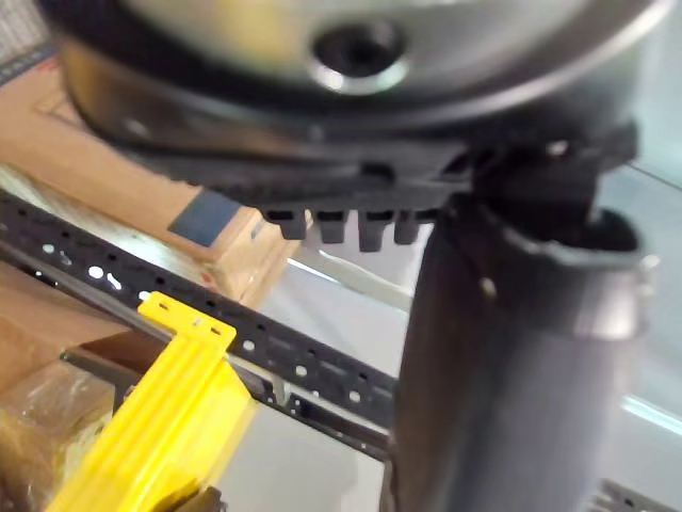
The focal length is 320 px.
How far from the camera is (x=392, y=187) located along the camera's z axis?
61 mm

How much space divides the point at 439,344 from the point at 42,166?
0.65 metres

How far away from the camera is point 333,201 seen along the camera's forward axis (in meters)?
0.07

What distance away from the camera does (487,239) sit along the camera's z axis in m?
0.05

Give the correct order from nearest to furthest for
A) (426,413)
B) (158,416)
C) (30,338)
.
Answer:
1. (426,413)
2. (158,416)
3. (30,338)

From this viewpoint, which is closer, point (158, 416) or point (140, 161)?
point (140, 161)

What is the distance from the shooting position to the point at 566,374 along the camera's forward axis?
47mm

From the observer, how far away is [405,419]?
0.07m

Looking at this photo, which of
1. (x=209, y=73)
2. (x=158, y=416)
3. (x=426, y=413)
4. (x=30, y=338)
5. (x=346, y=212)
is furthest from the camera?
(x=30, y=338)

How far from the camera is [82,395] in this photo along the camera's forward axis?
360 mm

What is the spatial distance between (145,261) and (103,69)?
35.1cm

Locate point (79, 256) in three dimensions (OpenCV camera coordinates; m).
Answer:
(-0.287, -0.017, 0.330)

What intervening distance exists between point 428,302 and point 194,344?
31.0cm

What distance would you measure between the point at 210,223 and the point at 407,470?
0.48m

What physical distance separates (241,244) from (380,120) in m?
0.49

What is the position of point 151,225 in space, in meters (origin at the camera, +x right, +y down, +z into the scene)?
(-0.294, -0.069, 0.461)

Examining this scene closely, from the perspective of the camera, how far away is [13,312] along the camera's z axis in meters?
0.43

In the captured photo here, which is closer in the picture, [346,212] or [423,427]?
[423,427]

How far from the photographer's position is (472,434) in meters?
0.06

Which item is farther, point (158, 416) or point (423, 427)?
point (158, 416)

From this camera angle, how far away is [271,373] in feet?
1.05

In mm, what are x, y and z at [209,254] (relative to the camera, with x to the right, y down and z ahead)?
(-212, -27, 462)

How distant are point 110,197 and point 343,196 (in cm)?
54.5
